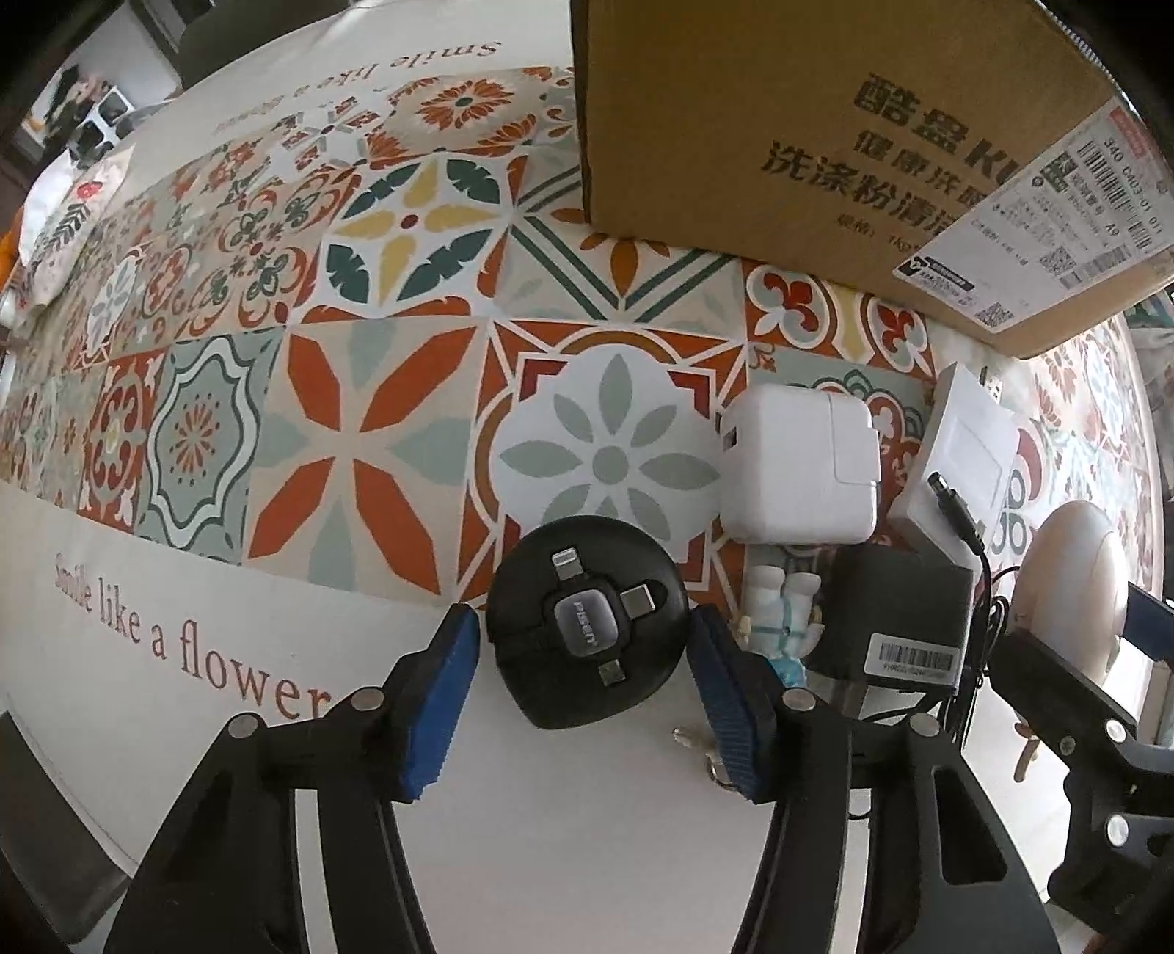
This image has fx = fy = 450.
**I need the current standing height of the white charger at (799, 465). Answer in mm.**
29

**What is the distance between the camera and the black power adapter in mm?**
104

